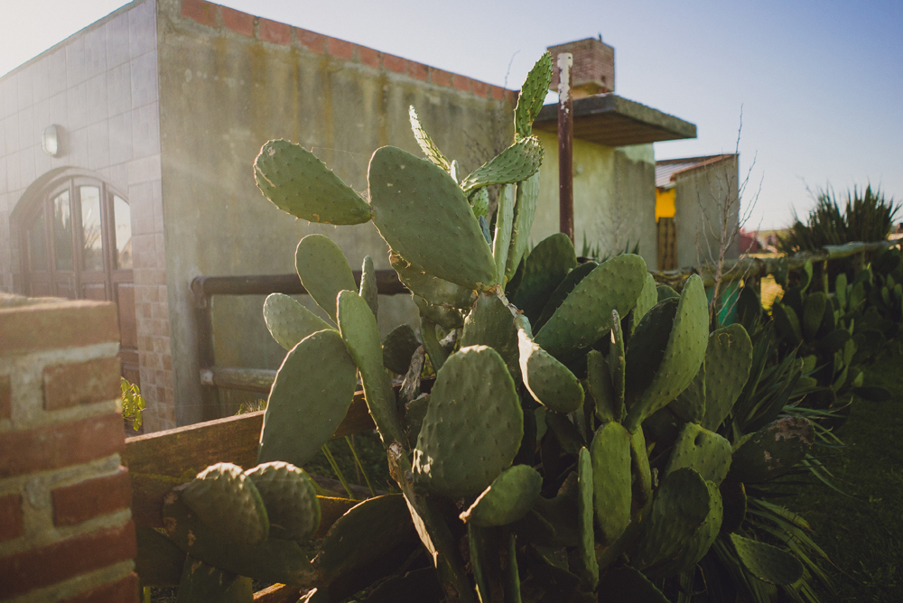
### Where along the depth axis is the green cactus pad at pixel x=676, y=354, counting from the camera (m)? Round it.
roughly 1.8m

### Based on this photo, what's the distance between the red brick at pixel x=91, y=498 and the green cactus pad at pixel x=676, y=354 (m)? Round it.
roughly 1.2m

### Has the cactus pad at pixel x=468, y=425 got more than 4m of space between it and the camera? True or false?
false

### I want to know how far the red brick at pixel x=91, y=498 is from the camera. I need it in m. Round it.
roughly 1.6m

